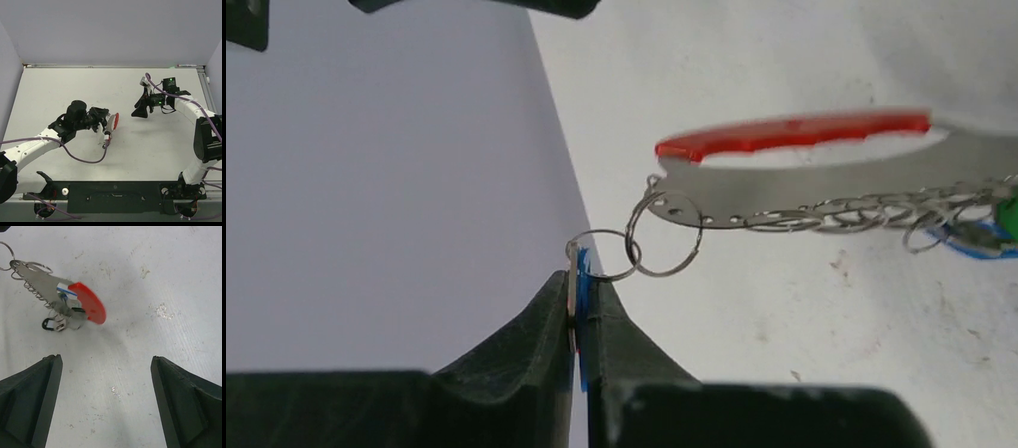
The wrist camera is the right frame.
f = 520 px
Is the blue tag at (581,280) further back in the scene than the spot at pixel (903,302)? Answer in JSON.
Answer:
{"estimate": false}
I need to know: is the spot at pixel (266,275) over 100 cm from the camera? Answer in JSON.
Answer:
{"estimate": false}
